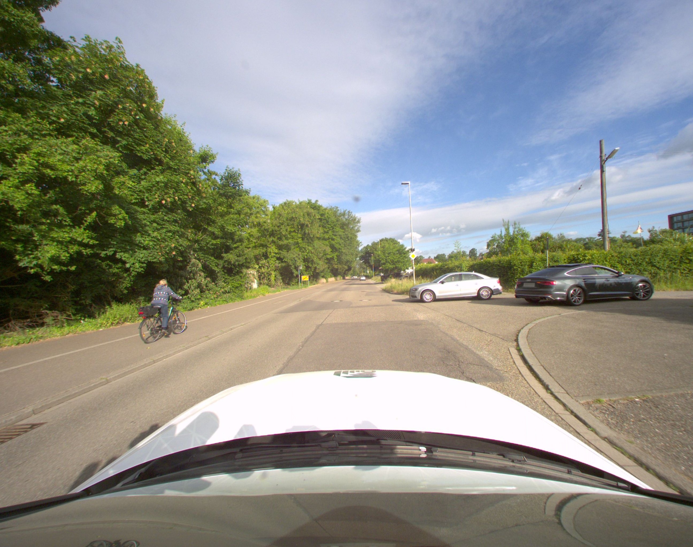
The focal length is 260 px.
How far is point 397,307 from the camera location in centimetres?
1106

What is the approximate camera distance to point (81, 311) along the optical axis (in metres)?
10.5

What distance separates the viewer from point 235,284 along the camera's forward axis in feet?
62.4

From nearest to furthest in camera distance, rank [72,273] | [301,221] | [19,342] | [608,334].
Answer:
[608,334]
[19,342]
[72,273]
[301,221]

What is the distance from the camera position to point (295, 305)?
15067 millimetres

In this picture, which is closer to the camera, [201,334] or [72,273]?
[201,334]

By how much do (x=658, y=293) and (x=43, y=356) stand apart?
21026mm

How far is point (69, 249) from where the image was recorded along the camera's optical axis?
7044 millimetres

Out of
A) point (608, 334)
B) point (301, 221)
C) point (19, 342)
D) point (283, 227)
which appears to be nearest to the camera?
point (608, 334)

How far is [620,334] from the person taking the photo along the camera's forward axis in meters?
4.88

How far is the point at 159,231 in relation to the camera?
35.1 ft

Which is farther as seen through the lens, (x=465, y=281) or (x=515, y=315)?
(x=465, y=281)

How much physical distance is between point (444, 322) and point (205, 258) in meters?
15.1

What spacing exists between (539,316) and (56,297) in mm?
15869

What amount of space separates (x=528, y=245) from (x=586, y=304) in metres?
19.6

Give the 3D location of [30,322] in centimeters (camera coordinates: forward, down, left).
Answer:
(1001, 193, 1238)

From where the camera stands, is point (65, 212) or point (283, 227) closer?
point (65, 212)

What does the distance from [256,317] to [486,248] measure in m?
23.7

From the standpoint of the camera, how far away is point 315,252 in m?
39.2

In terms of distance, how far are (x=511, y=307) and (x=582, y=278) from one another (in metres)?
2.37

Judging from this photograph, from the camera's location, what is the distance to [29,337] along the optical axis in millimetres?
7006

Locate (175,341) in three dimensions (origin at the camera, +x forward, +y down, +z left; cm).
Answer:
(693, 183, 469)

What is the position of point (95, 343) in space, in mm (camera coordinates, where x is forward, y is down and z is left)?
(6726, 1834, 6652)
